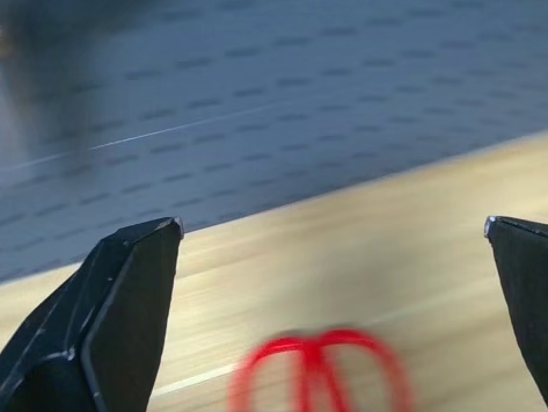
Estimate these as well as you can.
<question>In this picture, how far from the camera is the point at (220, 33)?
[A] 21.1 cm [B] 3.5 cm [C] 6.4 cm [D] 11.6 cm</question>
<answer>[A] 21.1 cm</answer>
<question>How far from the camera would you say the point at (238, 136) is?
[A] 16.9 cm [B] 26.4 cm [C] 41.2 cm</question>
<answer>[B] 26.4 cm</answer>
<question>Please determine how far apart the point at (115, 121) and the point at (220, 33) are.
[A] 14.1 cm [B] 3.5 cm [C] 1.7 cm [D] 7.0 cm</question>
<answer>[D] 7.0 cm</answer>
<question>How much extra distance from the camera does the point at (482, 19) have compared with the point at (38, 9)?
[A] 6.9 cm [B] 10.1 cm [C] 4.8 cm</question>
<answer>[A] 6.9 cm</answer>
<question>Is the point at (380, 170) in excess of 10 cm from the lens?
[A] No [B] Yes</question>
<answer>[B] Yes</answer>
